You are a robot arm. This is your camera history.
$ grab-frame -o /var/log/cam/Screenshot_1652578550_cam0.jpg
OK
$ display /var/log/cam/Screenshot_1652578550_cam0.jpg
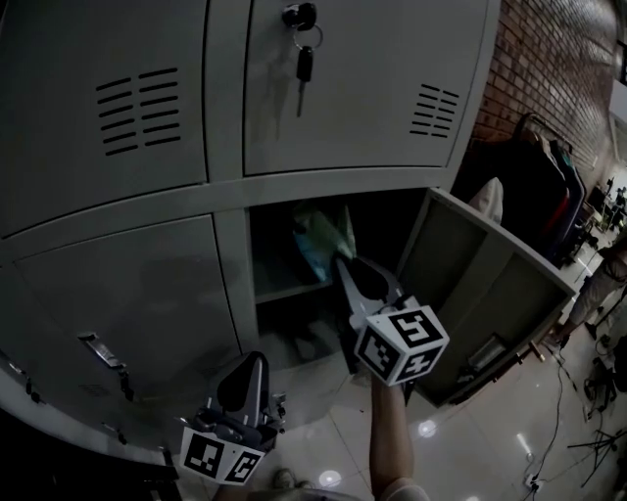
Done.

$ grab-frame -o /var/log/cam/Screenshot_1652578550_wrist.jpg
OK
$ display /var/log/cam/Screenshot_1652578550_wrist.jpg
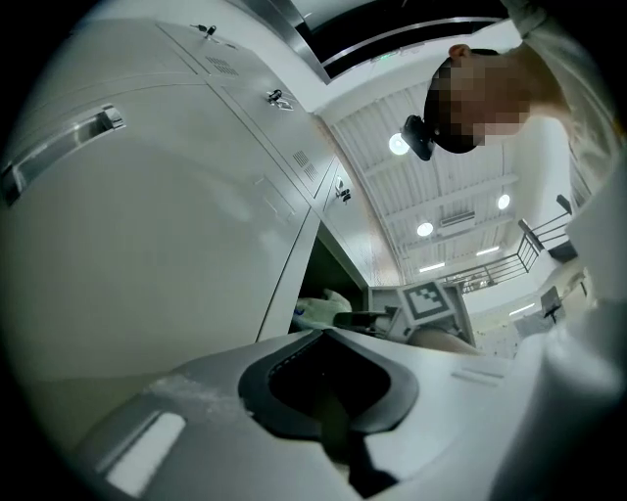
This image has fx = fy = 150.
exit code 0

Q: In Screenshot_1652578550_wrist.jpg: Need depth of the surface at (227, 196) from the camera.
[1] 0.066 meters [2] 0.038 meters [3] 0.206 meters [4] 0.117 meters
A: 4
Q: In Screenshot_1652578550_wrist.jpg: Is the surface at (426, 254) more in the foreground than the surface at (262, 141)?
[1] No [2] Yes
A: 1
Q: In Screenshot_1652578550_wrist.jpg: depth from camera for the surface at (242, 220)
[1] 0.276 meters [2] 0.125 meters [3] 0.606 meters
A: 2
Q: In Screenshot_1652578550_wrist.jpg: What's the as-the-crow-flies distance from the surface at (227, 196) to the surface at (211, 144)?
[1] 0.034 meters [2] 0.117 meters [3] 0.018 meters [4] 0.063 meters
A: 4
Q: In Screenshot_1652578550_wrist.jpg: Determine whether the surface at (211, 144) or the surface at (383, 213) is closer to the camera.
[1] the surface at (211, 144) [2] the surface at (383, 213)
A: 1
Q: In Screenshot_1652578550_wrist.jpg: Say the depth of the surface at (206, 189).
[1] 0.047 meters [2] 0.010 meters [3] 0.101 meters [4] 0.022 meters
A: 3
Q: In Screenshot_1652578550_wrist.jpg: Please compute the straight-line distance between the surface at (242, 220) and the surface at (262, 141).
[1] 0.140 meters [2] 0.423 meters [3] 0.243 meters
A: 1
